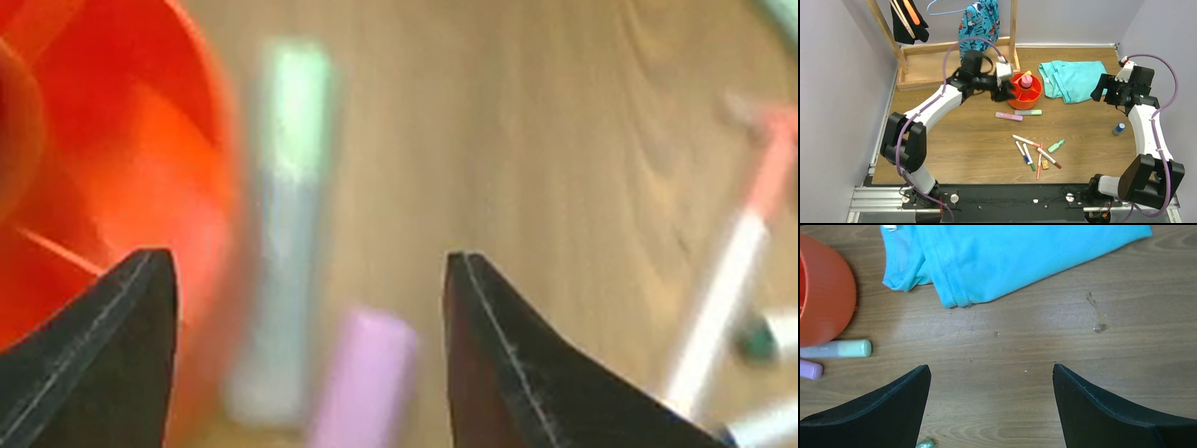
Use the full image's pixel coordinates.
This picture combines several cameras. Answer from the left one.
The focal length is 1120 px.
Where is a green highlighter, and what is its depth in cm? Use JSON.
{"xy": [286, 221], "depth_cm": 33.8}
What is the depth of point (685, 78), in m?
0.37
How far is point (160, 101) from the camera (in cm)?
34.8
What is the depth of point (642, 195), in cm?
35.7
